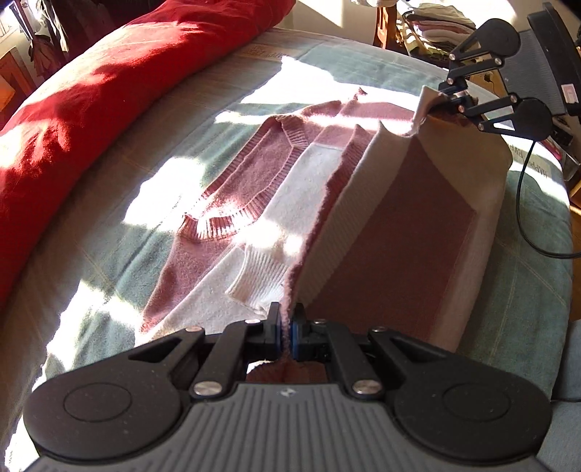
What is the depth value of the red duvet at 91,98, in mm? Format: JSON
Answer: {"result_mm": 321}
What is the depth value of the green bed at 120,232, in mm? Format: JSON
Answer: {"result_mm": 308}
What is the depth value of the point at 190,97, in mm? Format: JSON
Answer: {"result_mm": 430}
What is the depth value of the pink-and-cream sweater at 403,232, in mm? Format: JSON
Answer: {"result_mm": 228}
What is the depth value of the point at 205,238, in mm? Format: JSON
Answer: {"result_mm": 280}
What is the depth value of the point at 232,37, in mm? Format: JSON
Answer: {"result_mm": 494}
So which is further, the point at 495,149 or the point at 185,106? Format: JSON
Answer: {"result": "point at 185,106"}
